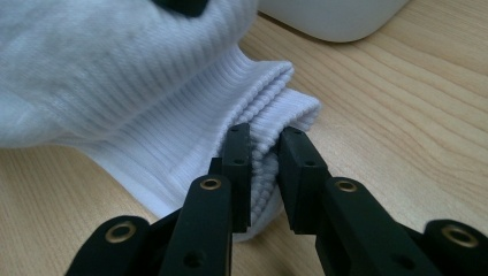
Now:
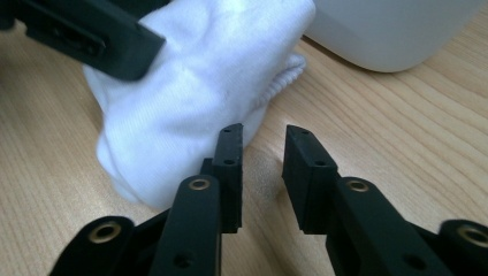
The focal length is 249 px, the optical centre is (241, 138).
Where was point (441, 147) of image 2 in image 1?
[395, 103]
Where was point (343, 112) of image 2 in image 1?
[307, 80]
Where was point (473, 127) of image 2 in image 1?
[425, 83]
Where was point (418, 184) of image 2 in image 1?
[373, 135]
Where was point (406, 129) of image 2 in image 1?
[364, 90]
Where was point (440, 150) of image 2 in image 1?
[394, 105]
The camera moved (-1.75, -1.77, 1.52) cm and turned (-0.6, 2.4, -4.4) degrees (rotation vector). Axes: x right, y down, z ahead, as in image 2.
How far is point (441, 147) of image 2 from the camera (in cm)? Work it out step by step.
In image 1: (395, 103)
Lens distortion: small
With the camera's turn undone = (395, 103) rotated by (0.6, -2.4, 4.4) degrees = (383, 112)
Parallax in x = 383 - 441 = -58 px
Pixels from centre = 383 - 241 = 142 px
Depth = (focal length · move right - pixels from centre · move ahead) / parallax = (249 · (-1.75) - 142 · 1.52) / (-58) = (-435.75 - 215.84) / (-58) = -651.59 / (-58) = 11.2 cm
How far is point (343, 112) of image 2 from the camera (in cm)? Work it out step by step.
In image 1: (307, 80)
Lens distortion: small
With the camera's turn undone = (307, 80) rotated by (0.6, -2.4, 4.4) degrees = (300, 83)
Parallax in x = 300 - 343 = -43 px
Pixels from centre = 300 - 241 = 59 px
Depth = (focal length · move right - pixels from centre · move ahead) / parallax = (249 · (-1.75) - 59 · 1.52) / (-43) = (-435.75 - 89.68) / (-43) = -525.43 / (-43) = 12.2 cm
